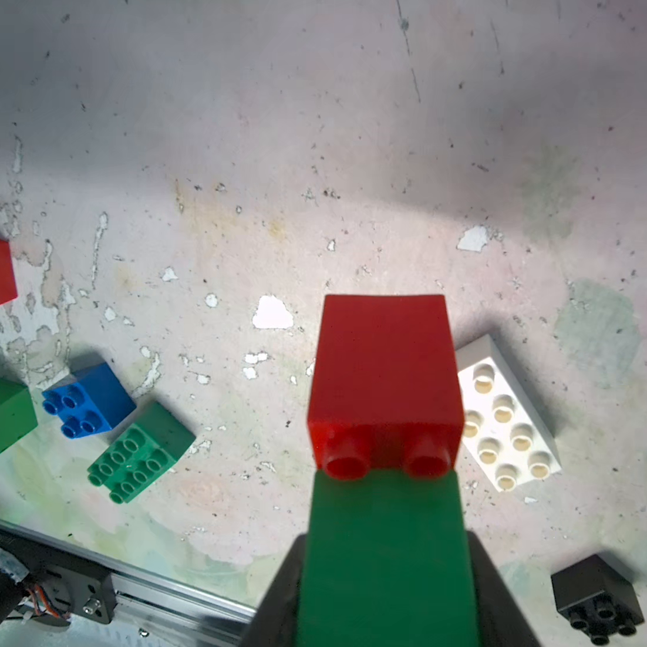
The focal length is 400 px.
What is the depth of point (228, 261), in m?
0.188
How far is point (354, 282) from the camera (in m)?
0.180
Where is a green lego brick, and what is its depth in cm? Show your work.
Location: (389, 599)
Endpoints: (304, 565), (470, 565)
Size in the image = 470 - 304 = 166 px
Actual size ≈ 3.0 cm
Depth = focal length × actual size / size in the image = 400 × 3.0 / 166 = 7.2 cm
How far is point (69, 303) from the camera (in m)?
0.218
